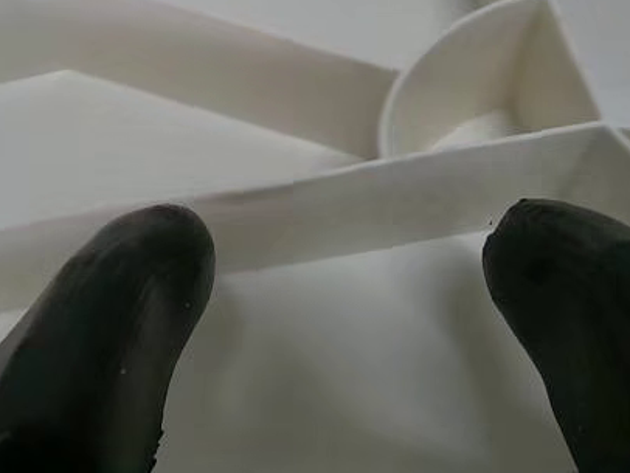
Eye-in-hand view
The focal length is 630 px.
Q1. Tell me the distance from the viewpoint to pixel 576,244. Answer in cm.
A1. 7.8cm

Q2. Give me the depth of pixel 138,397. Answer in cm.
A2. 7.0cm

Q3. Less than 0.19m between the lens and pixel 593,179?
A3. yes

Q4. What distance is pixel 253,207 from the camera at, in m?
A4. 0.115m

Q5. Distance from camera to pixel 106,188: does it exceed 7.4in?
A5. no

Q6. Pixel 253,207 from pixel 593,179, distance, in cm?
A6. 6.0cm

